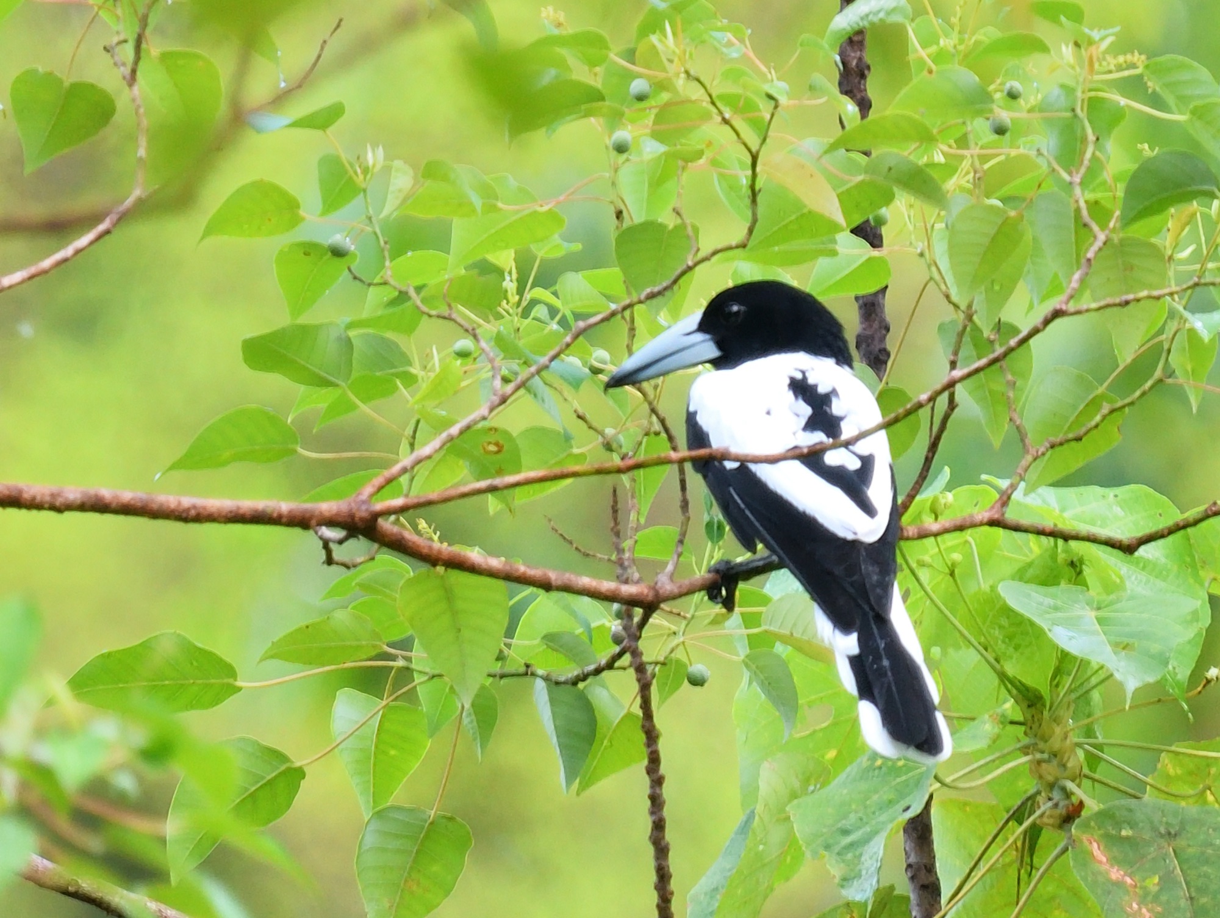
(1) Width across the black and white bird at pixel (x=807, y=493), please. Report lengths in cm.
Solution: Around 9.5 cm across.
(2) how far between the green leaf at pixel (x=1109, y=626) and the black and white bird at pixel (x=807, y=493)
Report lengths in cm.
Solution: About 24.6 cm apart.
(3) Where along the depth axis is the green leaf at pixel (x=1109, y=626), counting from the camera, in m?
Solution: Maybe 0.833 m.
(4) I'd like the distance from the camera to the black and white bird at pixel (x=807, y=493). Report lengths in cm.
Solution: I'd estimate 104.8 cm.
